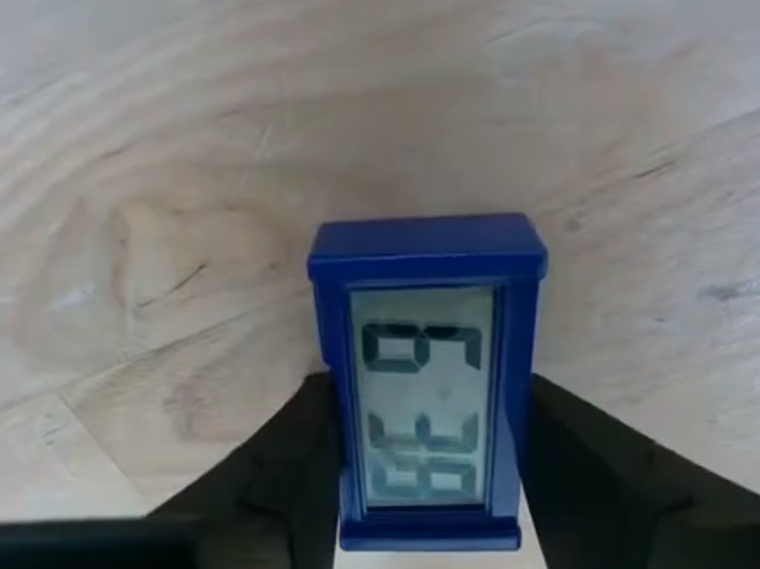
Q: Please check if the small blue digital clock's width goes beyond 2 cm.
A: yes
